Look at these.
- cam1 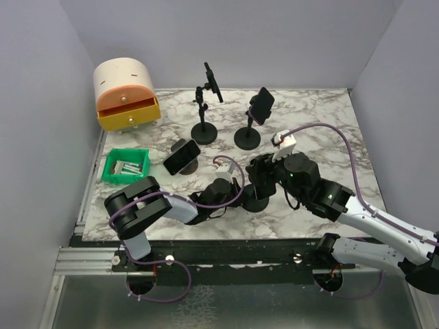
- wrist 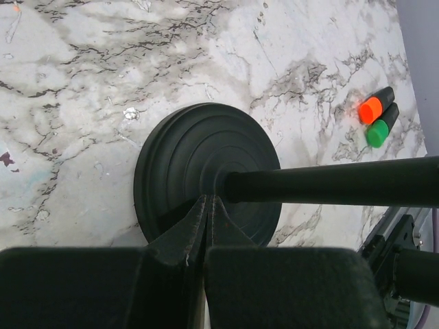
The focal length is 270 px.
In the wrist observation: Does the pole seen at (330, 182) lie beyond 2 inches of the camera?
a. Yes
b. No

a

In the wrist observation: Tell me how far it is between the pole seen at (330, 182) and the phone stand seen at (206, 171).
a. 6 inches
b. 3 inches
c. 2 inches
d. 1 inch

b

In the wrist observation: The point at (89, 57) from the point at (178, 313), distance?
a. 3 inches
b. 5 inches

b

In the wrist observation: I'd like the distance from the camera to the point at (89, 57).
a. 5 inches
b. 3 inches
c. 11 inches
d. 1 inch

a

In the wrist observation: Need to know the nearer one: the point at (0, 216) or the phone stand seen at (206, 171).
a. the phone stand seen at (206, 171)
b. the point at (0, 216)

b

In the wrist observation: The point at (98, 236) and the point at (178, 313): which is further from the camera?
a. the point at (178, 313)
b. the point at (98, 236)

b

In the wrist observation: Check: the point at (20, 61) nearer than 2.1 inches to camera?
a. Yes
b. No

b

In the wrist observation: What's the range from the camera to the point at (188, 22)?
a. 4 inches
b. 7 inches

b

